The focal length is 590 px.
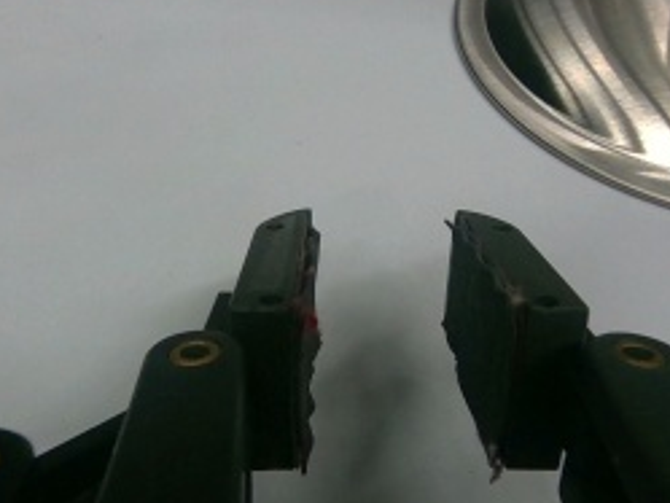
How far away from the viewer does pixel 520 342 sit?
0.070 m

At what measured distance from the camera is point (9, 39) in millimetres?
182

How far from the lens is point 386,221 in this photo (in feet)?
0.456

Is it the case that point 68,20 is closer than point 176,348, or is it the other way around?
point 176,348

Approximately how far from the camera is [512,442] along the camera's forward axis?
0.074 metres

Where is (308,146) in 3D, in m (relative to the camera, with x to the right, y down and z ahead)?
(-0.007, -0.028, 0.154)

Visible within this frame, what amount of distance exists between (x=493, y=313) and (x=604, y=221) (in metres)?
0.076

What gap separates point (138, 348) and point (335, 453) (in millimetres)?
46

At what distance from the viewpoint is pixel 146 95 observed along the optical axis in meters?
0.166

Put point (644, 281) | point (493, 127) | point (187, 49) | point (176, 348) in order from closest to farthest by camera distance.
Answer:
point (176, 348), point (644, 281), point (493, 127), point (187, 49)

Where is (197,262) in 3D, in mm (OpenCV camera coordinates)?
(-31, 2, 133)

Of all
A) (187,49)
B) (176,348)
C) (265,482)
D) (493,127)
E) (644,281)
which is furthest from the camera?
(187,49)

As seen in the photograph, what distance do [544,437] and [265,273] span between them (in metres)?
0.041

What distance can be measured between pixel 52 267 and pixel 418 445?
0.293ft

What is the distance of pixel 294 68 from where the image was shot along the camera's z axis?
0.172 metres

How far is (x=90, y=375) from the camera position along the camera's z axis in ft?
0.385

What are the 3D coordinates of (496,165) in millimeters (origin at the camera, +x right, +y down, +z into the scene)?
(41, -22, 149)

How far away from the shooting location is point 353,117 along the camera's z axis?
16.0 centimetres

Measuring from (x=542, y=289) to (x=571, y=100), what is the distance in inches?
4.04

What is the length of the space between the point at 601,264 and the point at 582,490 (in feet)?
0.251

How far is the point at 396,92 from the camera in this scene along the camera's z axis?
0.542 ft

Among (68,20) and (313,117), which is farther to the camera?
(68,20)

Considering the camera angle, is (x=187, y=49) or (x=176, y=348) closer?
(x=176, y=348)
